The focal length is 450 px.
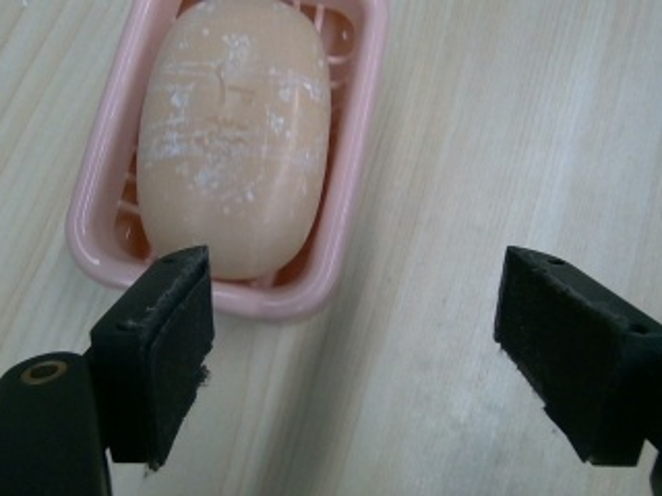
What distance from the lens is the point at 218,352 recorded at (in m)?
0.160

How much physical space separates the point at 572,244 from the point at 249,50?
13.4cm

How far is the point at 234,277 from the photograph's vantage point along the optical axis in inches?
5.22

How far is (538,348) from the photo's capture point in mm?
86

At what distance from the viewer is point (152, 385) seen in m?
0.066

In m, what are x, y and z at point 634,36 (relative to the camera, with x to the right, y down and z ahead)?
(0.123, -0.086, 0.185)

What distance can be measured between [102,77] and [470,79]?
146mm

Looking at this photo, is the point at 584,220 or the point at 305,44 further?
the point at 584,220

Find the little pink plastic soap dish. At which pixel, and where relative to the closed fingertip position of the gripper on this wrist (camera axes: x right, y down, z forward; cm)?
(108, 166), offset (-7.7, -3.4, 2.7)

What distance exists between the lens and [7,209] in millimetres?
165

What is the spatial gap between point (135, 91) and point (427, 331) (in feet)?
0.432

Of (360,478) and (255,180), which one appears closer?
(255,180)

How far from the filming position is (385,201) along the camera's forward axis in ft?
0.561

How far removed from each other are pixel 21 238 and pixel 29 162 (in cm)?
3.0

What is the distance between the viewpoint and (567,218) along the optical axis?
0.173 m

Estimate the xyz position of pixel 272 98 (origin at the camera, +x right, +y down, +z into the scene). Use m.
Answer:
(-0.017, -0.043, 0.129)

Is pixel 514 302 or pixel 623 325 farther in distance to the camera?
pixel 514 302

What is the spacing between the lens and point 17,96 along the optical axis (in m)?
0.173
